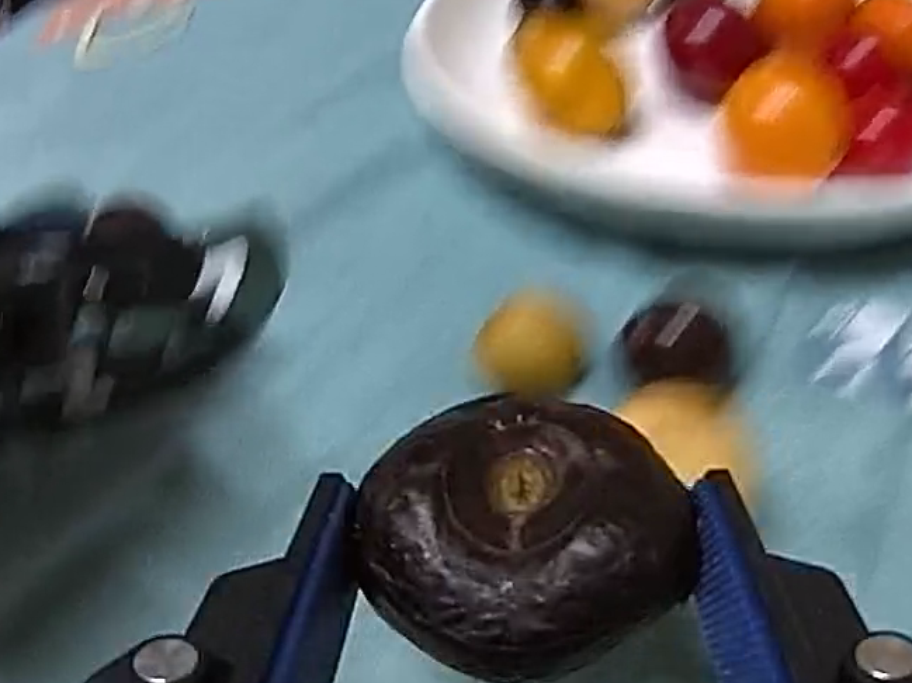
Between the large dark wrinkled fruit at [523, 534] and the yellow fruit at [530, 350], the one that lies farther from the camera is the yellow fruit.
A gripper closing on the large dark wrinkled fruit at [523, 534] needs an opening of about 4.3 cm.
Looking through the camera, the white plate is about 23.2 cm away.
